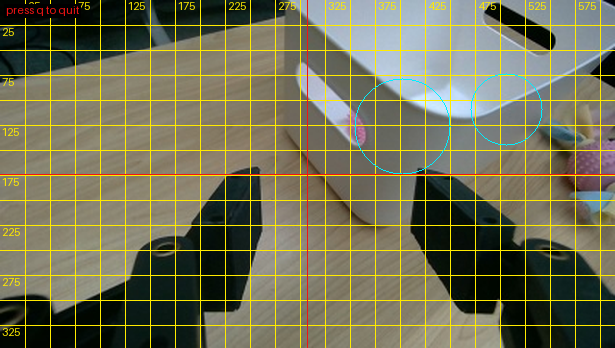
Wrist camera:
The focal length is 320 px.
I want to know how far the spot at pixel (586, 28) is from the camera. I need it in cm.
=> 28.3
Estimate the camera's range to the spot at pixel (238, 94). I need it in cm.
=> 37.2
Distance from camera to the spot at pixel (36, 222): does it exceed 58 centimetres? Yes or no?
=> No.
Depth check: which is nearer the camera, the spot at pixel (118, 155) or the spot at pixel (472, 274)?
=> spot at pixel (472, 274)
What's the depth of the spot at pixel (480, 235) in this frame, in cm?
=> 7.0
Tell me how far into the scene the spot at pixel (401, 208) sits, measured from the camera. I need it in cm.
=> 24.9
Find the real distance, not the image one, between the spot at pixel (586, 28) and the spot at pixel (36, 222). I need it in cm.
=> 50.5
